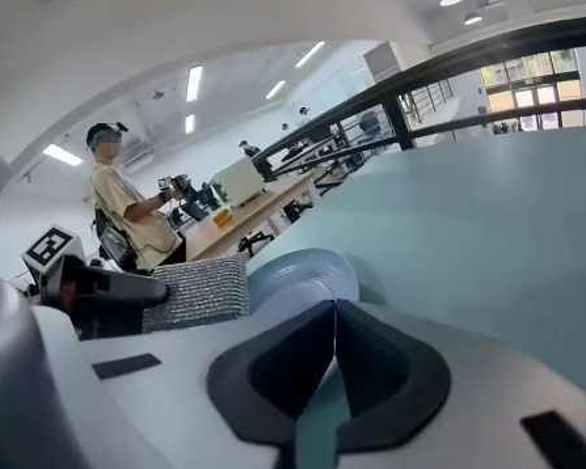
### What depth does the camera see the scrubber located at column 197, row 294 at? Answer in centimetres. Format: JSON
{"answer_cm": 23}

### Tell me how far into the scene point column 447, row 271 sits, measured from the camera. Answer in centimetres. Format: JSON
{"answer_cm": 19}

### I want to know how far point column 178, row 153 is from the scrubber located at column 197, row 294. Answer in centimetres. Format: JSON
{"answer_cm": 618}

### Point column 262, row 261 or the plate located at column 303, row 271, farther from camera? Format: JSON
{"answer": "point column 262, row 261"}

